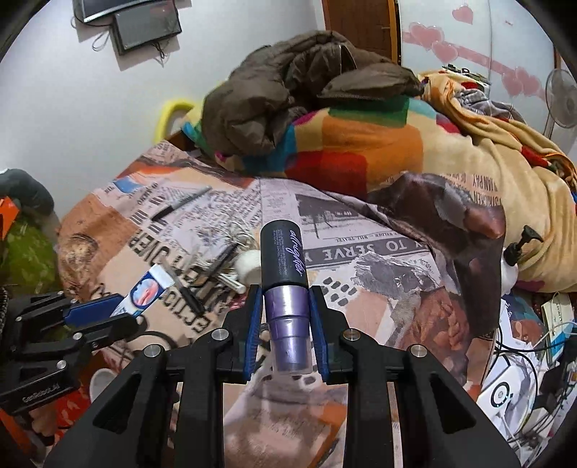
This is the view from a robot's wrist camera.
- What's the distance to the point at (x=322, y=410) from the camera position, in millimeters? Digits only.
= 156
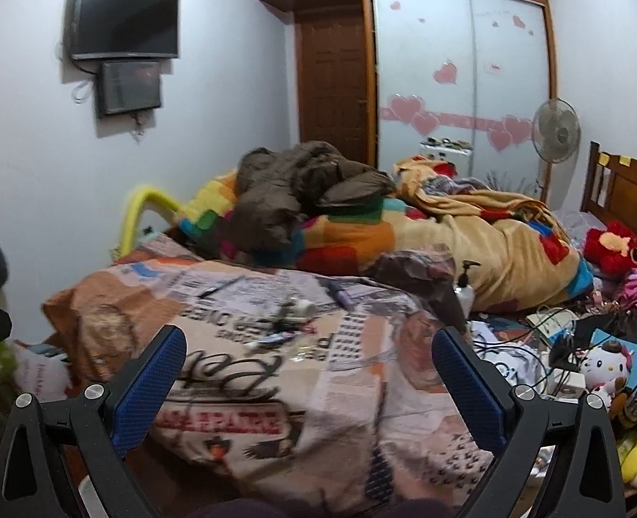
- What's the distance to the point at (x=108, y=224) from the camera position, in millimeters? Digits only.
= 1224
